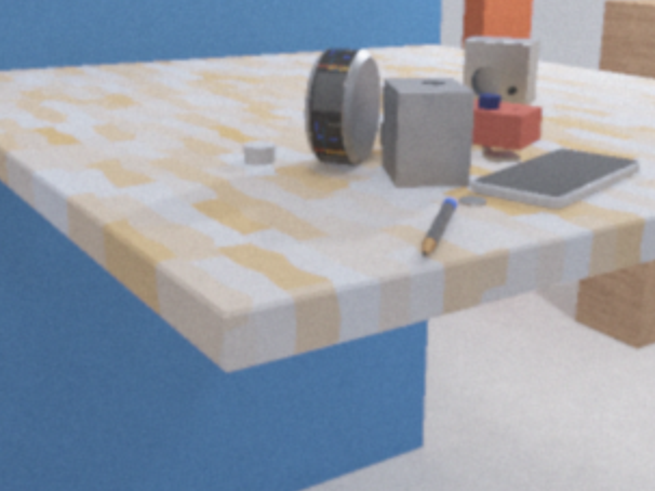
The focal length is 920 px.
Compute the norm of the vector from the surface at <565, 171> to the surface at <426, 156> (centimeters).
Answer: 10.1 centimetres.
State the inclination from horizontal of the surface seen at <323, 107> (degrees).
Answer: 81°.
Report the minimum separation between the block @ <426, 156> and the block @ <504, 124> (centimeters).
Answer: 7.6 centimetres.
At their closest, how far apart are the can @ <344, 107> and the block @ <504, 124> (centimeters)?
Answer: 7.6 centimetres.
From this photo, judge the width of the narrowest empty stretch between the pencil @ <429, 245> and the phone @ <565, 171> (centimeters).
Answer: 4.4 centimetres.
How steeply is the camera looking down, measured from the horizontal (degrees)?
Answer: 19°.
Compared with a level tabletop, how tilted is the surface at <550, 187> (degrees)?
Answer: 1°.
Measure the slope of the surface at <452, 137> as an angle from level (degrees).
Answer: 90°.
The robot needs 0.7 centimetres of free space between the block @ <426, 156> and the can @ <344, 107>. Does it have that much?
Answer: Yes.
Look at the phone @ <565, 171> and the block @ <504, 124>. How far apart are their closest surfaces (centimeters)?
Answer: 3.5 centimetres.
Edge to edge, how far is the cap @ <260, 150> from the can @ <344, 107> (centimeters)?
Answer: 3.0 centimetres.
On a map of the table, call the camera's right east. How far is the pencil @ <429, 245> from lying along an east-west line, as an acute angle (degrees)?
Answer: 75°.
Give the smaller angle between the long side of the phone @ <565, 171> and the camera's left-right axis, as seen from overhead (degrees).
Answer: 50°.
